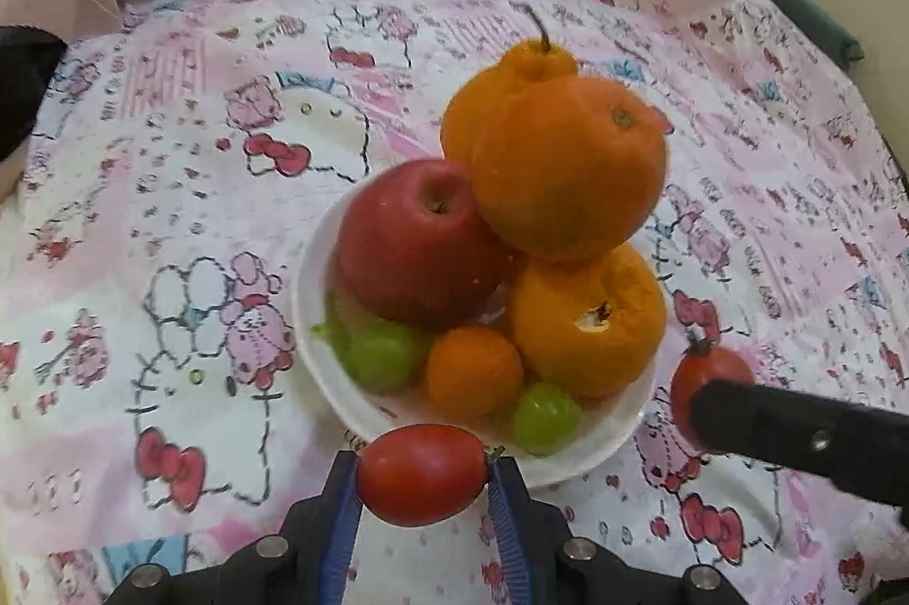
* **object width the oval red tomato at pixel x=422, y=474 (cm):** 3.5
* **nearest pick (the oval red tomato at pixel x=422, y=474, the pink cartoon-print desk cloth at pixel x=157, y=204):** oval red tomato
